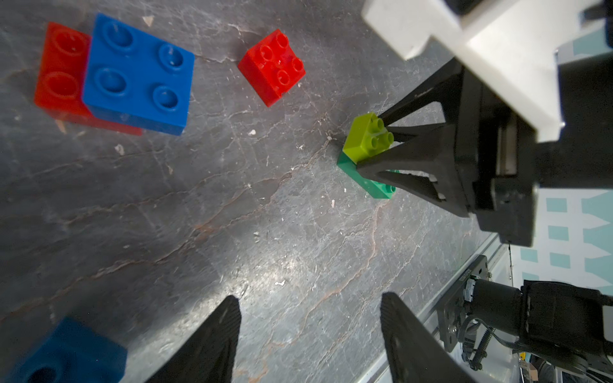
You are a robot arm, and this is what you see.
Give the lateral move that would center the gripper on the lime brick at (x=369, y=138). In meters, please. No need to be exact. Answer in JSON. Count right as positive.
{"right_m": 0.05}

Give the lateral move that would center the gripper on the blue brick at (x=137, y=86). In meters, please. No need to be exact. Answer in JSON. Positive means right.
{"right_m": -0.07}

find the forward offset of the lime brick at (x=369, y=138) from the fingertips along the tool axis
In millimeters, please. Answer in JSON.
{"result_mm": 98}

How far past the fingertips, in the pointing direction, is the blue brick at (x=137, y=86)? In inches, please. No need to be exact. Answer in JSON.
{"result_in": 1}

